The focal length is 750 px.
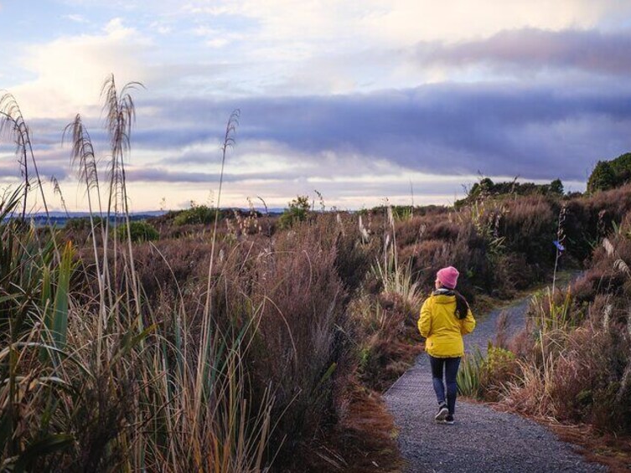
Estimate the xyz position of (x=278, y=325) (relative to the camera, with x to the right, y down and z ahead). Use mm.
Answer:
(-242, 583, 4903)

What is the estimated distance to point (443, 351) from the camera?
7274 mm

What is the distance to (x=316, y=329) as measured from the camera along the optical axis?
523 centimetres

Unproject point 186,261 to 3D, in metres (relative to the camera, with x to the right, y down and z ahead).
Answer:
(-1.73, 0.34, 10.01)

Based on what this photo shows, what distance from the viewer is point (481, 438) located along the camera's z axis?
615 cm

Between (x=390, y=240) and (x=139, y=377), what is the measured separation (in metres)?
12.6

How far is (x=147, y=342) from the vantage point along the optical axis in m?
4.62

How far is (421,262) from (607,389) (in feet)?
25.5

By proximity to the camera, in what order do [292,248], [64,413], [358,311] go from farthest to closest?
[358,311]
[292,248]
[64,413]

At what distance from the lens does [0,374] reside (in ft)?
11.1

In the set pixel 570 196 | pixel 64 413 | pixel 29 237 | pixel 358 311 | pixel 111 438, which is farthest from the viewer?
pixel 570 196

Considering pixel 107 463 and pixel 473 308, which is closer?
pixel 107 463

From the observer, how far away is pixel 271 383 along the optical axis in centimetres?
453

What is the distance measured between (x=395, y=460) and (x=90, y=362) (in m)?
2.81

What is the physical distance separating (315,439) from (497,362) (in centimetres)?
398

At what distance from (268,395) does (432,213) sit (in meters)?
22.7

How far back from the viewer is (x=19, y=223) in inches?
249

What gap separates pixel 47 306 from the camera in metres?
3.97

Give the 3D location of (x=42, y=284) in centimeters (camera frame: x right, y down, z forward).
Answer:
(-184, 32, 500)

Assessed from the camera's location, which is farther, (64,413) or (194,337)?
(194,337)

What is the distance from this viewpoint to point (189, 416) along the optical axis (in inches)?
149

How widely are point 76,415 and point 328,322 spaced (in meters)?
2.57
